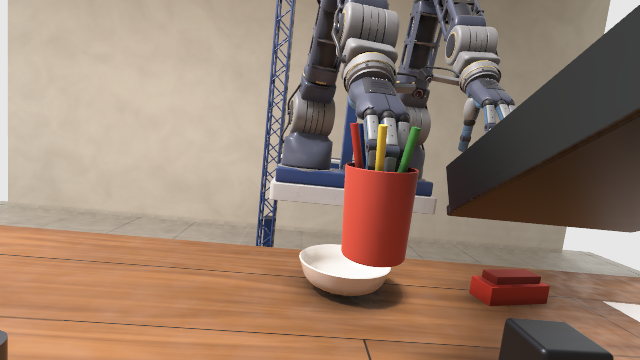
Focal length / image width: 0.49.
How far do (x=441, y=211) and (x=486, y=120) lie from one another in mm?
3556

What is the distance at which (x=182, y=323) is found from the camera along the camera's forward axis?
1.358 feet

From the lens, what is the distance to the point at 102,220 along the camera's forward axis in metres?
3.345

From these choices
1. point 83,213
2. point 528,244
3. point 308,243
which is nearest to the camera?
point 308,243

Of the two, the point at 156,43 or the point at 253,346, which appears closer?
the point at 253,346

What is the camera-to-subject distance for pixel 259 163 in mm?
3614

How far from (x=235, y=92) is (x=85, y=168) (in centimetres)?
182.9

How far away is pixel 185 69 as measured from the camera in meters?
3.453

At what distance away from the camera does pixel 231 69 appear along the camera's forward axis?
3480mm

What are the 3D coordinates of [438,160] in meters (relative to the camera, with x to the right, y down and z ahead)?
(1.370, -0.225, 3.731)

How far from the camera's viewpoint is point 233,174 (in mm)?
3612

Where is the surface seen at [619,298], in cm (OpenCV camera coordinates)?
(60.6, 24.0, 65.4)

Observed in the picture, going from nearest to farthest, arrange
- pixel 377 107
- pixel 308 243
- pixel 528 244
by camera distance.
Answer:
1. pixel 377 107
2. pixel 308 243
3. pixel 528 244

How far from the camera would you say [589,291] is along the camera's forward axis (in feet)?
2.214

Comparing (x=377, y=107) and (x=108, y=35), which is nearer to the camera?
(x=377, y=107)

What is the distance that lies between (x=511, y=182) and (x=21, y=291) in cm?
60.9

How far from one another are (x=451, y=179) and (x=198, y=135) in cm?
359.7

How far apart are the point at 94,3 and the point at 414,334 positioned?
4295 millimetres

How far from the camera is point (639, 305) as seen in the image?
623 millimetres

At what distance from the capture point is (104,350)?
0.350m

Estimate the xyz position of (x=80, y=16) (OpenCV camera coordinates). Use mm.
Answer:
(-2473, -1688, 3333)

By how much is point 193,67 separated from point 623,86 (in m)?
3.816

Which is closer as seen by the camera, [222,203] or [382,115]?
[382,115]
